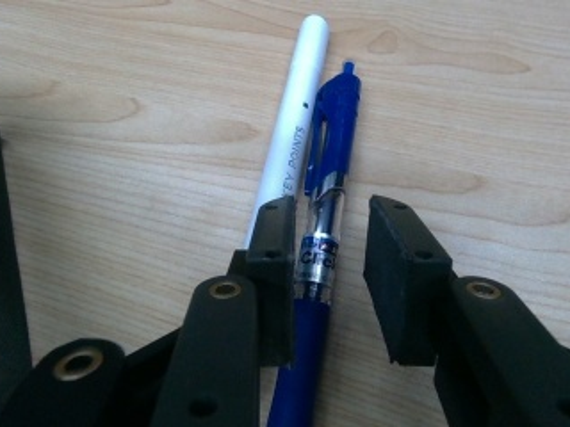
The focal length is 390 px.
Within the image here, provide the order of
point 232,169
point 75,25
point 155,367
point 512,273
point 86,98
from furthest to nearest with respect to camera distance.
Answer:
point 75,25
point 86,98
point 232,169
point 512,273
point 155,367

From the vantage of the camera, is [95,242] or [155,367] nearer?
[155,367]

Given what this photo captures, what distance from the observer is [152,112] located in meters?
0.157

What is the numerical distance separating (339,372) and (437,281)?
52mm

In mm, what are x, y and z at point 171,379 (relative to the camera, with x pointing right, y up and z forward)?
(-15, -22, 52)

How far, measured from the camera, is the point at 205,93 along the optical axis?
0.523ft

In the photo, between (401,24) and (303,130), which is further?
(401,24)

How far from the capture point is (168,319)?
0.397 ft

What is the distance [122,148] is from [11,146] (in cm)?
4.7

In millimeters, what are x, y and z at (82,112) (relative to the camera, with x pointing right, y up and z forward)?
(-83, 42, 160)

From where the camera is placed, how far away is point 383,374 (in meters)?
0.109

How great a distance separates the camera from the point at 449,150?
5.45 inches

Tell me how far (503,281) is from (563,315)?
0.018 meters

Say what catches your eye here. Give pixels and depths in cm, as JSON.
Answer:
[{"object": "blue pen", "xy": [323, 217], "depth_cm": 12.1}, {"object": "white pen", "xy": [296, 116], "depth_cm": 13.6}]

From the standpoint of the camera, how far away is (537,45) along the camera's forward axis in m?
0.156

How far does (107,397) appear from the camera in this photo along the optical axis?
52 mm

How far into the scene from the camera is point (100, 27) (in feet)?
0.599

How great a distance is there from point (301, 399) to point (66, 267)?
89mm
